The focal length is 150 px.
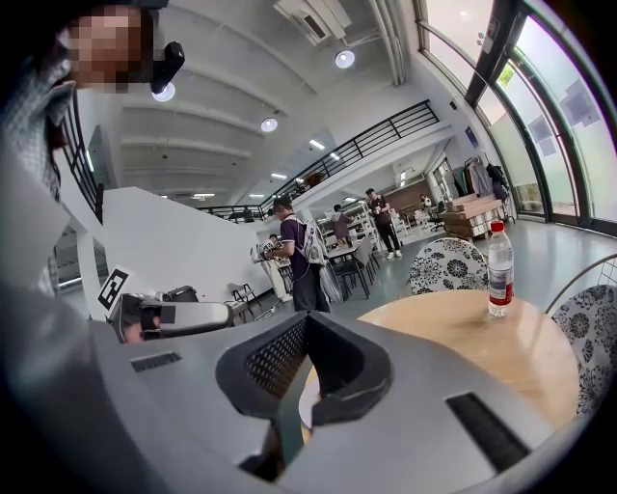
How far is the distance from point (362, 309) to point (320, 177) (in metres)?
4.156

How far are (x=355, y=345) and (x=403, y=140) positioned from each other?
4.459 meters

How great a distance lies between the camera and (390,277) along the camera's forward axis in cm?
219.7

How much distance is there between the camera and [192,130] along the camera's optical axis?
3.017 m

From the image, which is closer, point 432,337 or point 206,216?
point 432,337

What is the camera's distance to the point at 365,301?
70.63 inches

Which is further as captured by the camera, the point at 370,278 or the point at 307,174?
the point at 307,174

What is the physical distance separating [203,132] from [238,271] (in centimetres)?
435.0

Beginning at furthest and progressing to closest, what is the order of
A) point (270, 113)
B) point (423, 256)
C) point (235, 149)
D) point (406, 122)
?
point (235, 149)
point (270, 113)
point (406, 122)
point (423, 256)

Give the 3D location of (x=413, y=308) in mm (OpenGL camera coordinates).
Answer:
(327, -213, -379)

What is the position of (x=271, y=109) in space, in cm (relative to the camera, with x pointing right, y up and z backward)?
(-118.7, 413.9, -363.1)

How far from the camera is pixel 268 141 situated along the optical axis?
4.533m

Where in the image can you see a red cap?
(497, 227)

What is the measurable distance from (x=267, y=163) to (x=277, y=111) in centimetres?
185.1

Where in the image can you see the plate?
[304,405]

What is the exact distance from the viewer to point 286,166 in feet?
16.478

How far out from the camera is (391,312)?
1.346ft

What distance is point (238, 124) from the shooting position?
3621 mm

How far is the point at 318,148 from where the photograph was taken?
4.432 m
